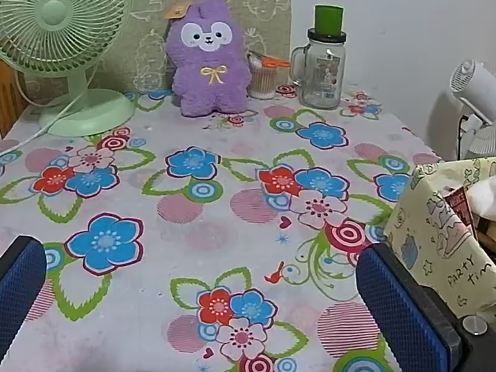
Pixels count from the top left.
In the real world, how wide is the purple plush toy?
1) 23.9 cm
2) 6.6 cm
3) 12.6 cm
3) 12.6 cm
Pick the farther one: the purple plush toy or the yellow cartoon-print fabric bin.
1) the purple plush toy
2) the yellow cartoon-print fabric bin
1) the purple plush toy
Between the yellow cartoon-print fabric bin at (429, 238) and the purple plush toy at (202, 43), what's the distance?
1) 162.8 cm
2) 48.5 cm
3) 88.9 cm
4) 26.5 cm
2) 48.5 cm
